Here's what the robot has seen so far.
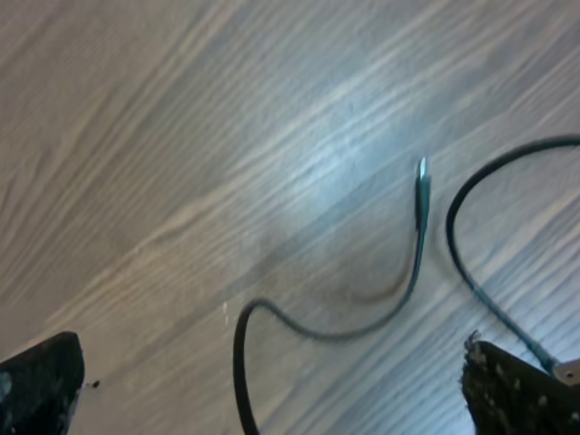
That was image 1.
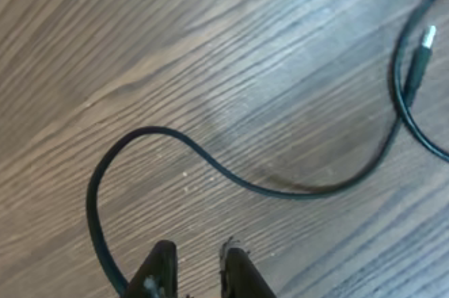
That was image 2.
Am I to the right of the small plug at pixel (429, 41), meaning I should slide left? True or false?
false
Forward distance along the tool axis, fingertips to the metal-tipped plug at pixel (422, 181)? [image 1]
about 19.6 cm
